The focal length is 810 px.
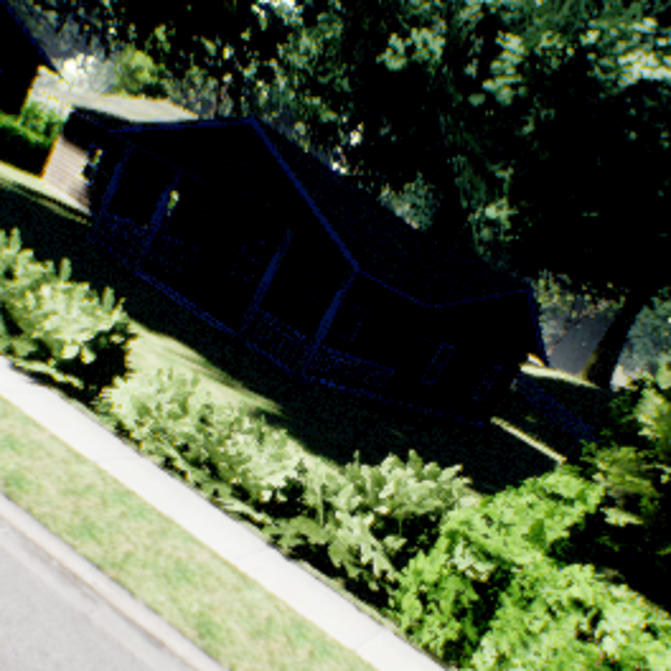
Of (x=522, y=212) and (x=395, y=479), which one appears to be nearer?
(x=395, y=479)

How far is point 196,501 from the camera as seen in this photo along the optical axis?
10383 millimetres

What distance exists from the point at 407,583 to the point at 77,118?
3248cm

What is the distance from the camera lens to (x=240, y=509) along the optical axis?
1053 cm

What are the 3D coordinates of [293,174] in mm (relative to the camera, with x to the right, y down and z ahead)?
(-1182, -4233, 23537)

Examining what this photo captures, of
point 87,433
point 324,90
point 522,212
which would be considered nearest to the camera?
point 87,433

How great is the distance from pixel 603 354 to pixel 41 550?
6611cm

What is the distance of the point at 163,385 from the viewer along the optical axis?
11647 mm

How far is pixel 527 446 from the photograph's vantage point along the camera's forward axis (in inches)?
1482

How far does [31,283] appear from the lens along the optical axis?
12.7 metres

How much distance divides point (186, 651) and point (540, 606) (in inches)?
164

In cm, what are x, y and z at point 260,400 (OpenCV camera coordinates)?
(-172, 159, 1849)

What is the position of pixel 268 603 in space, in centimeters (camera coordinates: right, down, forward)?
(-74, 296, 853)

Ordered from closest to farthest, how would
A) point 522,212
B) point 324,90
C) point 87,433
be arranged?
point 87,433 → point 522,212 → point 324,90

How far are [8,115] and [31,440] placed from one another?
3360 centimetres

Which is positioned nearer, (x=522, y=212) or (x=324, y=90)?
(x=522, y=212)

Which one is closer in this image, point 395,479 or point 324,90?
point 395,479

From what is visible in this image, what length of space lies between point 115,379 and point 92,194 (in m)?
25.8

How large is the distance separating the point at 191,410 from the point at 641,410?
12590mm

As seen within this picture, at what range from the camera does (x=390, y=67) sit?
36373 millimetres

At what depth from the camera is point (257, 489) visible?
34.8ft

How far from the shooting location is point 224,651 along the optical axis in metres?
7.14

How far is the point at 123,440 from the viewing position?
11202 millimetres
